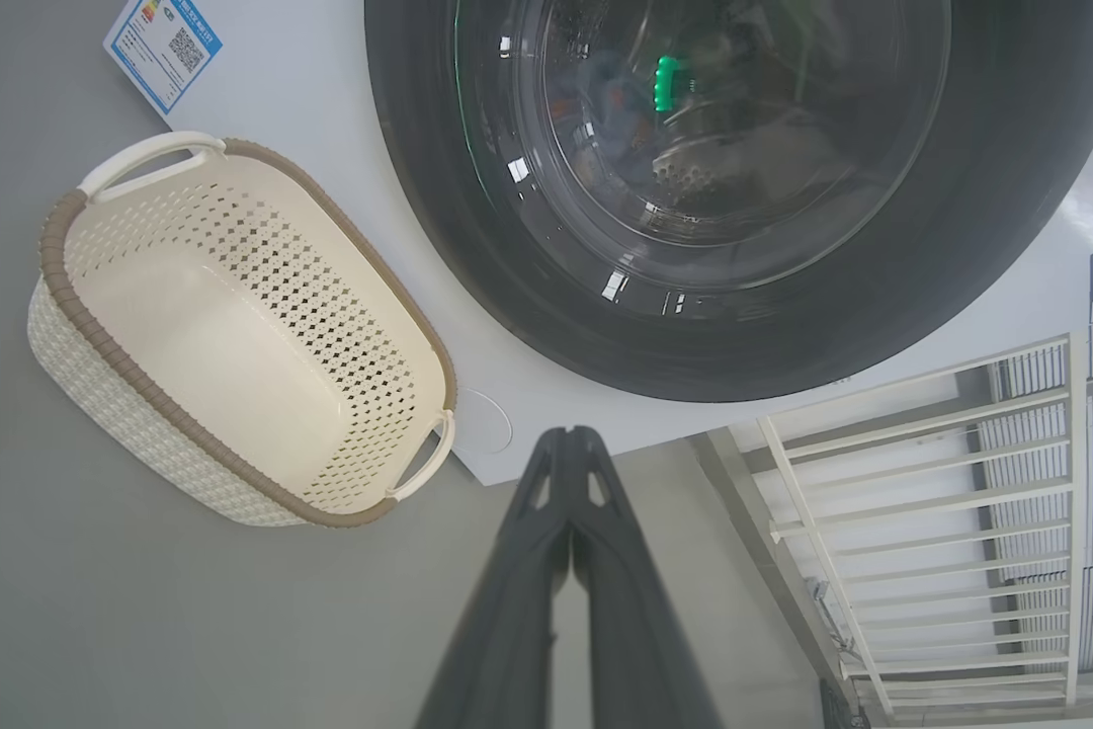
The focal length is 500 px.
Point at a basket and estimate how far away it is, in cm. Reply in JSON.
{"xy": [235, 340], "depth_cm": 46.1}
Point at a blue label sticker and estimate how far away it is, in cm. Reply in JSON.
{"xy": [167, 44], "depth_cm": 39.4}
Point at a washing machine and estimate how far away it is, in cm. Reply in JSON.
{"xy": [721, 209], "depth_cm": 41.0}
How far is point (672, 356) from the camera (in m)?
0.430
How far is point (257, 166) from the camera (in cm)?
38.7
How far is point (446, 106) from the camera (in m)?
0.354
